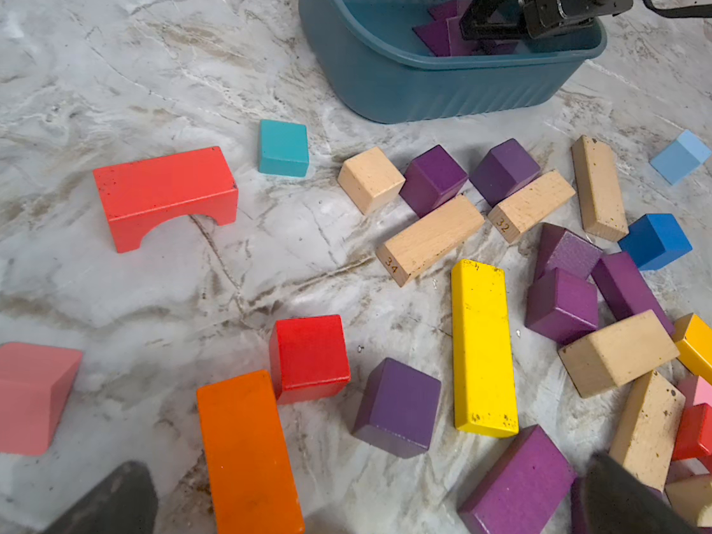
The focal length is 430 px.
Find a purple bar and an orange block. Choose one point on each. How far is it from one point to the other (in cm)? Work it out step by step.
Purple bar: at (505, 512), depth ≈ 19.3 cm
Orange block: at (259, 517), depth ≈ 15.2 cm
Difference in the image plane ≈ 10.3 cm
Depth difference = 19.3 - 15.2 = 4.1 cm
Straight-line distance = √(difference in the image plane² + depth difference²) = √(10.3² + 4.1²) = 11.1 cm
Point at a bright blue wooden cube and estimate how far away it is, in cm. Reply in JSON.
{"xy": [654, 242], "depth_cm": 30.0}
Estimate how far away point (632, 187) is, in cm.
36.8
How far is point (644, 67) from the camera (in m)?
0.49
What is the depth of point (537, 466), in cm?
20.7
